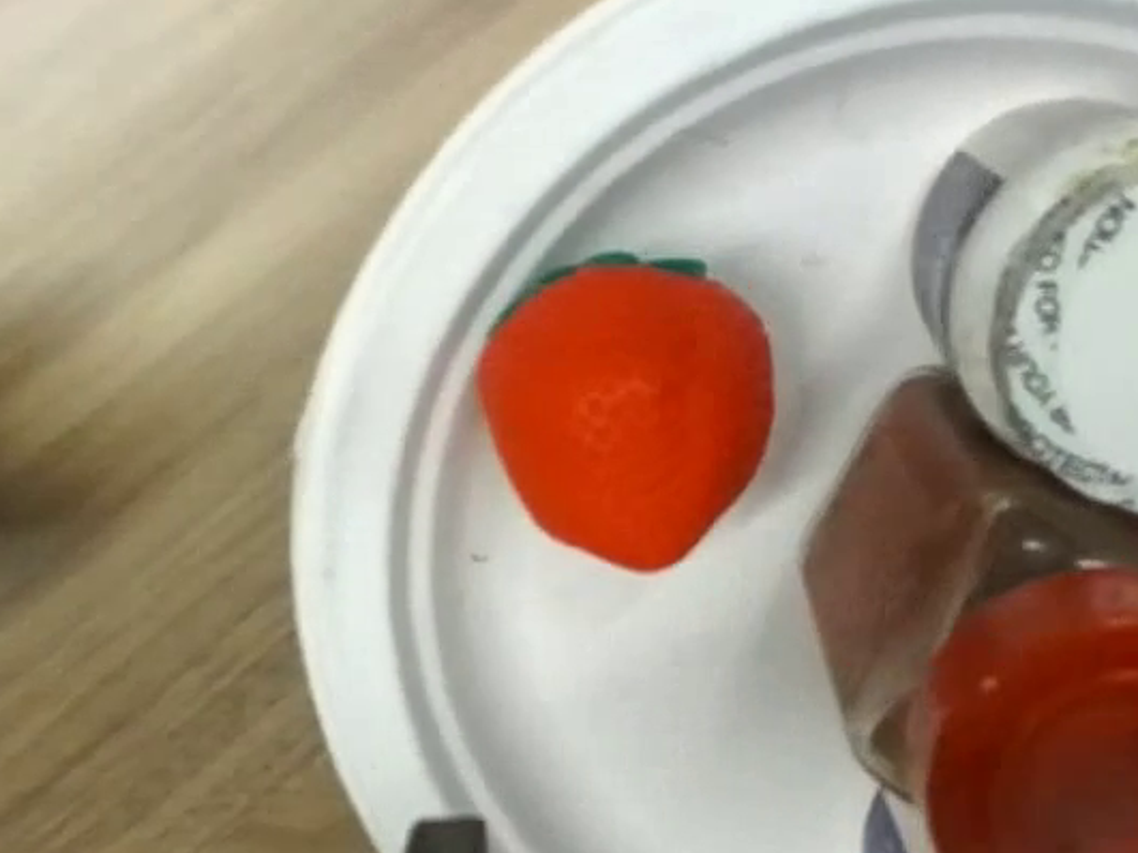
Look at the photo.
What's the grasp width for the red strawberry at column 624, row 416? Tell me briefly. Edge to edge, the red strawberry at column 624, row 416 spans 4 cm.
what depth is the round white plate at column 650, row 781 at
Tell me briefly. The round white plate at column 650, row 781 lies at roughly 29 cm from the camera.
